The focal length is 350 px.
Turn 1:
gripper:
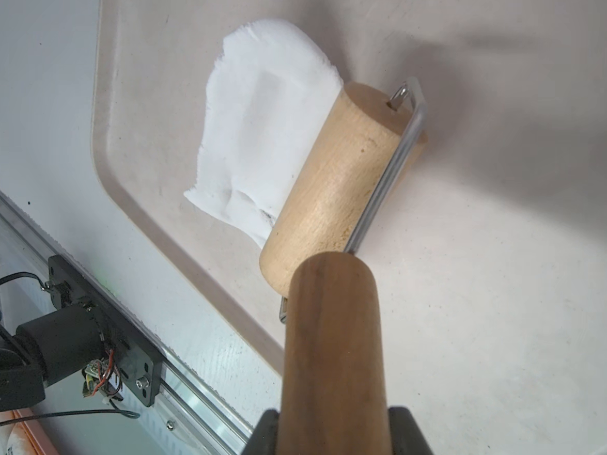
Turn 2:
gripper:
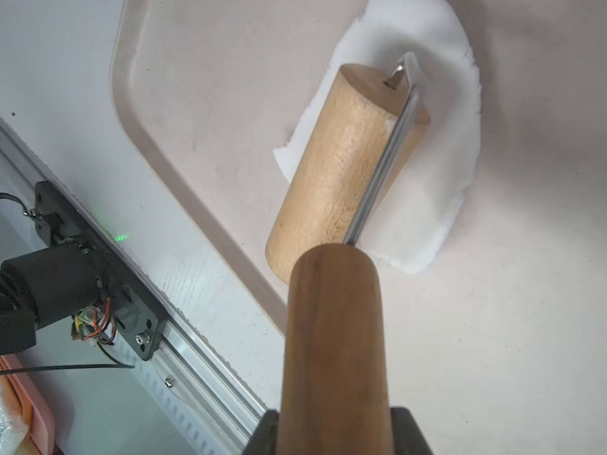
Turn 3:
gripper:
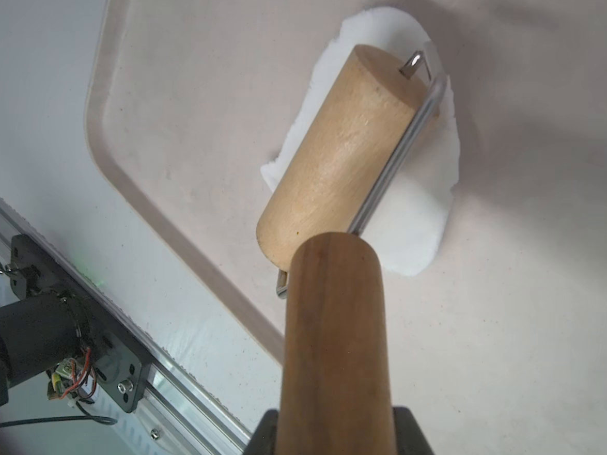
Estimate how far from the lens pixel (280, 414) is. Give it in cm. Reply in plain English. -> Seen from the camera, pixel (280, 414) lies at a depth of 7.7 cm.
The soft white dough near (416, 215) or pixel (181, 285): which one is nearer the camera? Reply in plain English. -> Between pixel (181, 285) and the soft white dough near (416, 215), the nearer to the camera turns out to be the soft white dough near (416, 215).
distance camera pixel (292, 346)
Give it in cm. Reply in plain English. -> Along the camera's viewing axis, pixel (292, 346) is 8.4 cm out.
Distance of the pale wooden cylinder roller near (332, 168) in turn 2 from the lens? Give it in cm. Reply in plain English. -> Seen from the camera, the pale wooden cylinder roller near (332, 168) in turn 2 lies at a depth of 13.2 cm.
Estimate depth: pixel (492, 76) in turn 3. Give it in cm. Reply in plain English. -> The depth of pixel (492, 76) in turn 3 is 14.5 cm.
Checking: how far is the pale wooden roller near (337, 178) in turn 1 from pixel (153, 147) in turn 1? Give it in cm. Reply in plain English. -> A string stretched from the pale wooden roller near (337, 178) in turn 1 to pixel (153, 147) in turn 1 would measure 17.9 cm.
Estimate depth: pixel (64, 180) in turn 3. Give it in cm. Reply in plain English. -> Looking through the camera, pixel (64, 180) in turn 3 is about 30.6 cm away.
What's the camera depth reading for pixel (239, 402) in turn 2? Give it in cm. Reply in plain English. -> The depth of pixel (239, 402) in turn 2 is 30.0 cm.
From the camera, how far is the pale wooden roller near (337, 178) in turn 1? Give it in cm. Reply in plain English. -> The pale wooden roller near (337, 178) in turn 1 is at a depth of 13.6 cm.
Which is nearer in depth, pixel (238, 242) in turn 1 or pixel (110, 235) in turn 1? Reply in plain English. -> For pixel (238, 242) in turn 1 versus pixel (110, 235) in turn 1, closer to the camera is pixel (238, 242) in turn 1.
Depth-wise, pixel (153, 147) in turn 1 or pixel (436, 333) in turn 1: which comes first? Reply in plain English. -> Of pixel (153, 147) in turn 1 and pixel (436, 333) in turn 1, the lower depth value goes to pixel (436, 333) in turn 1.
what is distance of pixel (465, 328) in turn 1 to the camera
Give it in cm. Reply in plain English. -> The distance from the camera to pixel (465, 328) in turn 1 is 16.8 cm.
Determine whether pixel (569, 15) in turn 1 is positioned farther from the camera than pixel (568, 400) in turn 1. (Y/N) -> N.
